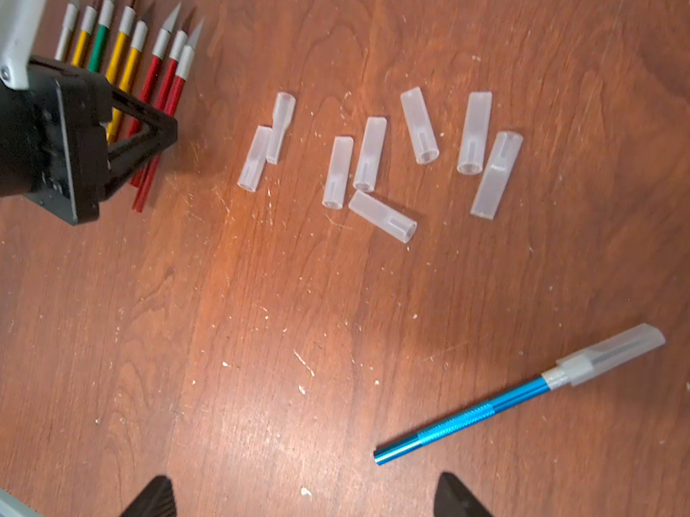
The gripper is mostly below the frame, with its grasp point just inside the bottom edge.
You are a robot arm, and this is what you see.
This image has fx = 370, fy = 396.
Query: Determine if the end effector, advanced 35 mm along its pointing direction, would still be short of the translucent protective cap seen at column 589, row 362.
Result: yes
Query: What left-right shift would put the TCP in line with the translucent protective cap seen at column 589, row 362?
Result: right by 13.2 cm
